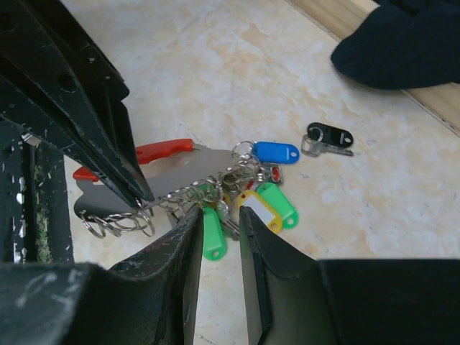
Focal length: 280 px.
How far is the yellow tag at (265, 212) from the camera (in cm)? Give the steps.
Real size ~ 4.7 cm
Edge pixels: (240, 195), (282, 224)
Size in pixels = sqrt((282 - 240)**2 + (224 - 195)**2) = 51 px
Distance from the camera = focal length * real size / size in pixels = 280 * 4.7 / 51 = 25.8 cm
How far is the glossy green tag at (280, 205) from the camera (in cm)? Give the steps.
Real size ~ 4.9 cm
Edge pixels: (263, 183), (295, 225)
Size in pixels = sqrt((295 - 263)**2 + (225 - 183)**2) = 53 px
Distance from the camera = focal length * real size / size in pixels = 280 * 4.9 / 53 = 25.9 cm
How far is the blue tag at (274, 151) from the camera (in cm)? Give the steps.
Real size ~ 4.7 cm
Edge pixels: (253, 151), (299, 153)
Size in pixels = sqrt((299 - 253)**2 + (153 - 151)**2) = 46 px
Distance from the camera = focal length * real size / size in pixels = 280 * 4.7 / 46 = 28.6 cm
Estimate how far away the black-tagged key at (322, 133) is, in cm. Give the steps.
Real size ~ 4.9 cm
Edge pixels: (306, 129), (353, 141)
Size in pixels = sqrt((353 - 306)**2 + (141 - 129)**2) = 49 px
Distance from the camera = focal length * real size / size in pixels = 280 * 4.9 / 49 = 28.0 cm
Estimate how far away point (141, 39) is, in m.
0.35
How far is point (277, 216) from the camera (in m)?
0.26
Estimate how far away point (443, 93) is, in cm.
27.3
